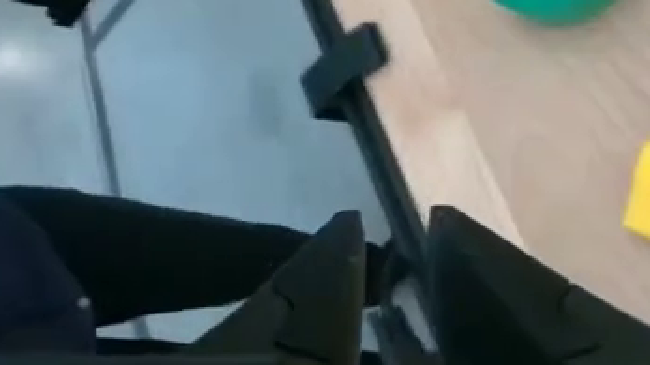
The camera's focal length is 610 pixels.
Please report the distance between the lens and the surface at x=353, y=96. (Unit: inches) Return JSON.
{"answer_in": 13.1}
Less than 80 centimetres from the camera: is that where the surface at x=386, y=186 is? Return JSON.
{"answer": true}
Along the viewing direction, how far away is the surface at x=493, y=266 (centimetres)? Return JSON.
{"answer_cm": 8.0}
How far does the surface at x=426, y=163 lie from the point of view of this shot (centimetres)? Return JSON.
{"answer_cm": 30.2}
